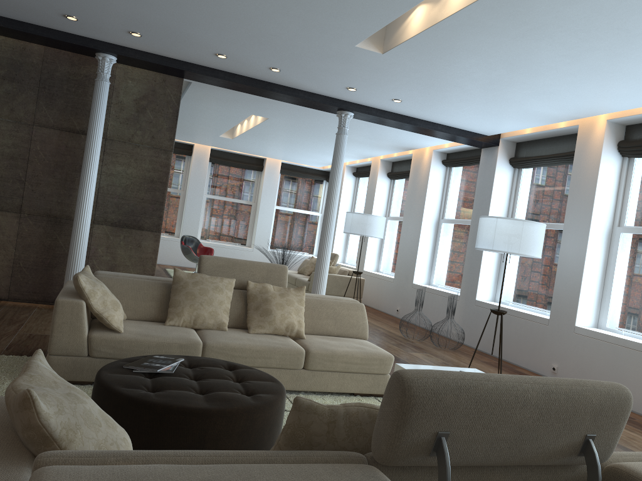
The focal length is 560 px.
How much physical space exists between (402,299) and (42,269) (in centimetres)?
585

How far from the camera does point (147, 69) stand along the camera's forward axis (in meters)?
6.59

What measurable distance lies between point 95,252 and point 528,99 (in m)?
5.15

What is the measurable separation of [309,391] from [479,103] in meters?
3.84

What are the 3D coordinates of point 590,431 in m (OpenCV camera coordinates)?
(0.78, 0.55, 1.60)

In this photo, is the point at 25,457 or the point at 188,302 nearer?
the point at 25,457

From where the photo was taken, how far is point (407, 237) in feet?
32.8

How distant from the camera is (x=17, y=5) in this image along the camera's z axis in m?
5.29

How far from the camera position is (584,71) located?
190 inches

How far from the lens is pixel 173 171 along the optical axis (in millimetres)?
13709

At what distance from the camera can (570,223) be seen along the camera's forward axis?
6.48 m

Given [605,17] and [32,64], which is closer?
[605,17]

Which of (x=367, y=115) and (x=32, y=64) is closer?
(x=32, y=64)

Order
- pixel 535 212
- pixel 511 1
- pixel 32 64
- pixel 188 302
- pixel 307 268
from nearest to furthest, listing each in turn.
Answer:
pixel 511 1 < pixel 188 302 < pixel 32 64 < pixel 535 212 < pixel 307 268

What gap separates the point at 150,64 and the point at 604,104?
16.1ft

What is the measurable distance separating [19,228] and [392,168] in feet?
24.0

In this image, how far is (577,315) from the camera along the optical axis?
6219mm

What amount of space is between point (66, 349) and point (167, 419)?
1.44 meters

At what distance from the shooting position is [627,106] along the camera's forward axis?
5608 mm

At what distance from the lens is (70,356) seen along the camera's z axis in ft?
12.1

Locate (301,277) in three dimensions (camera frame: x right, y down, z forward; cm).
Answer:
(-38, 73, 1101)

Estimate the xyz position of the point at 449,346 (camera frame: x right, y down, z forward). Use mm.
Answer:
(1767, 1465, 7664)

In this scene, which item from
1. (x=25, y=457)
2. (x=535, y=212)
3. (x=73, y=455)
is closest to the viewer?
(x=73, y=455)
